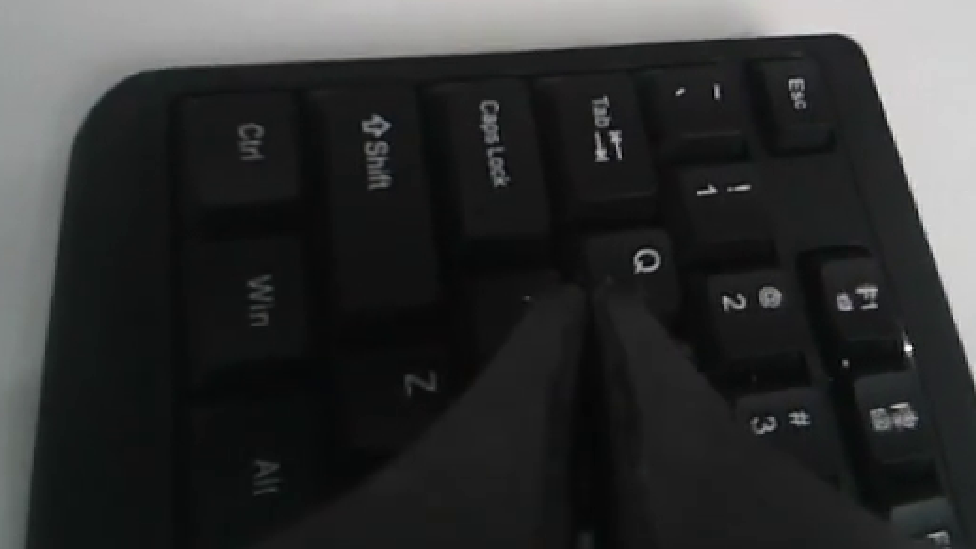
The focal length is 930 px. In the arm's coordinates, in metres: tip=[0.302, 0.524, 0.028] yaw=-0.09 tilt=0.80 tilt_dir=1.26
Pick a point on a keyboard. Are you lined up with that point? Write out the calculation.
Keyboard: at (306, 246)
Going straight down, the gripper lands at: (529, 429)
Gap right in the image ~ -0.038 m
Gap up in the image ~ 0.023 m
Image right, in the arm's axes = (cos(yaw), sin(yaw)) = (cos(-0.09), sin(-0.09)) = (0.996, -0.090)
Image up, in the arm's axes = (-sin(yaw), cos(yaw)) = (0.090, 0.996)
Move = gap right * image right + gap up * image up = -0.038 * (0.996, -0.090) + 0.023 * (0.090, 0.996) = (-0.036, 0.026) m
Target = tip + move = (0.302, 0.524) + (-0.036, 0.026) = (0.266, 0.550) m
Length of the move = sqrt((-0.036)**2 + 0.026**2) = 0.044 m
Lined up (within 0.02 m)? 0.044 >= 0.02, so no
